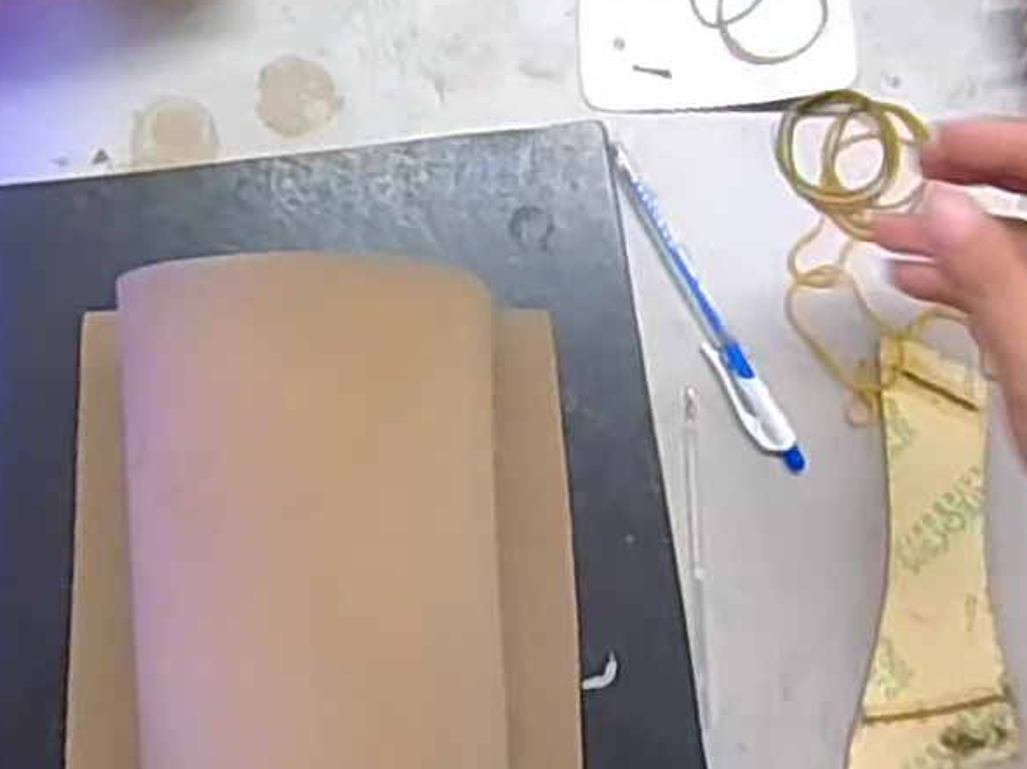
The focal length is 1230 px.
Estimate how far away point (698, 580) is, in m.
0.447
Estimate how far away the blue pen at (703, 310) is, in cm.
45.6
